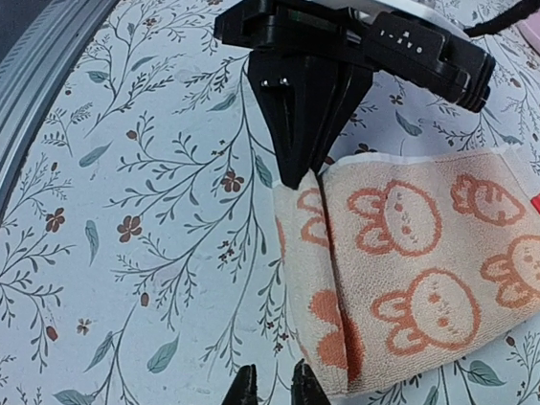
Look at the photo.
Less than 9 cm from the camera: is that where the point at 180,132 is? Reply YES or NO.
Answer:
NO.
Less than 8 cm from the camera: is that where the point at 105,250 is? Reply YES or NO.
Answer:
NO.
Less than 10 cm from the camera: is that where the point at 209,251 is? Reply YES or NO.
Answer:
NO.
